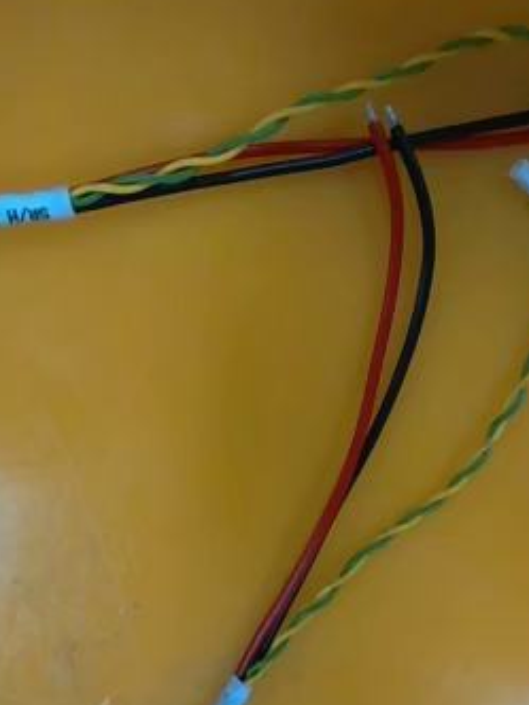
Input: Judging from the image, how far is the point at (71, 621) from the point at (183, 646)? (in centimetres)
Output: Just about 2.1 cm.
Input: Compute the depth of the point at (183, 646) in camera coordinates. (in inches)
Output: 5.8 in, roughly.
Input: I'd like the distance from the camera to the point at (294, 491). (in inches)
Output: Close to 5.6 in.
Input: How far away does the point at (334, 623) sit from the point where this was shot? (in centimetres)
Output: Roughly 14.8 cm.
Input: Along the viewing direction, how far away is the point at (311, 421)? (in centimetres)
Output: Maybe 14.0 cm.
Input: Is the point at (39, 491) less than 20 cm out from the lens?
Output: Yes.
